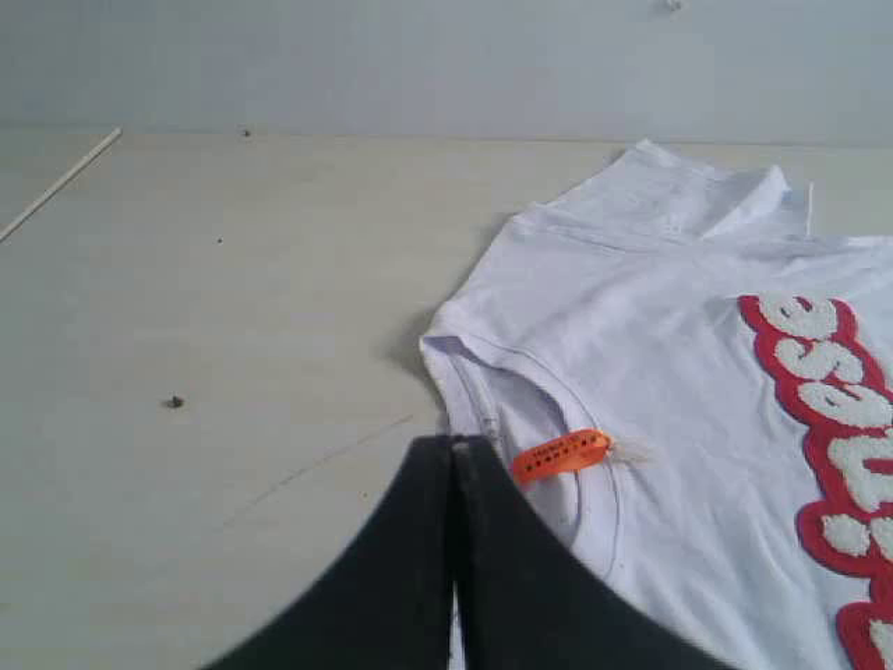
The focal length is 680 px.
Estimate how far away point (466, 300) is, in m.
0.446
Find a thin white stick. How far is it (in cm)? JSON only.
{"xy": [63, 180], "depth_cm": 58.9}
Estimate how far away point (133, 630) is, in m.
0.270
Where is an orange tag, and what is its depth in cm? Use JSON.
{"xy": [561, 455], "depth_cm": 32.1}
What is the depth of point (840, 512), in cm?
31.2
